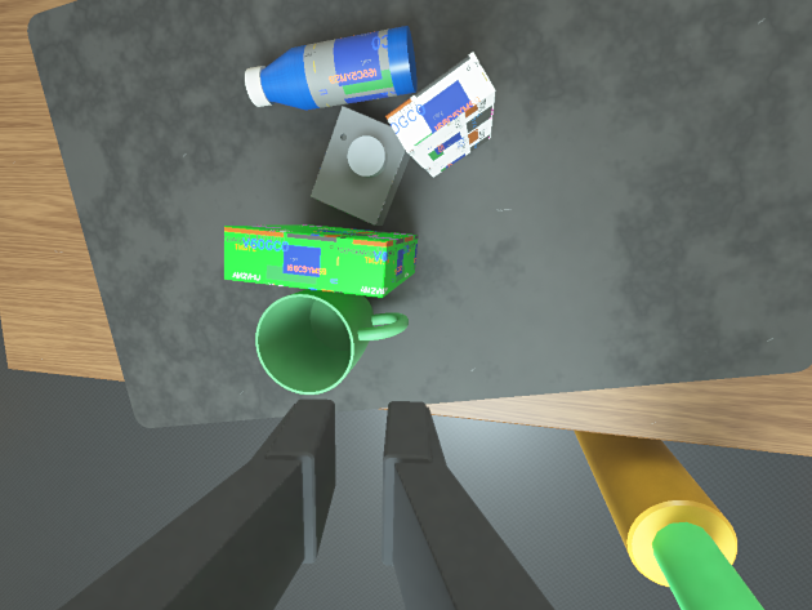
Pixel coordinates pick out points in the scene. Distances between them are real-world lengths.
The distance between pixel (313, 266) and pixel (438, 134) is 11 cm.
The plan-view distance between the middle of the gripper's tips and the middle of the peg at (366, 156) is 13 cm.
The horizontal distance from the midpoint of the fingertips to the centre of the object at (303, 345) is 11 cm.
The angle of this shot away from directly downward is 14°.
